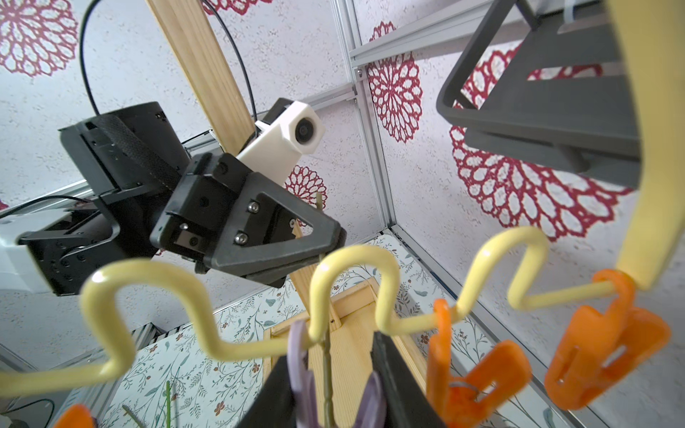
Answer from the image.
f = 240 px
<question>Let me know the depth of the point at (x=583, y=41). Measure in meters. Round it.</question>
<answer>0.15 meters.</answer>
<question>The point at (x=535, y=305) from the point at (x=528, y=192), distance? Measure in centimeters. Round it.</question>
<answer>24 centimeters.</answer>
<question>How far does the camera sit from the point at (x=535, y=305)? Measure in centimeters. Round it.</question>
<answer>10 centimeters.</answer>
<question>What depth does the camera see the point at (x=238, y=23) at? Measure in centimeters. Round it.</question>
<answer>48 centimeters.</answer>
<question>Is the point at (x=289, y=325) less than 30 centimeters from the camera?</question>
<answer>Nope.</answer>
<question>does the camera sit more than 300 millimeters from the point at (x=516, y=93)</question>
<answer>Nope.</answer>
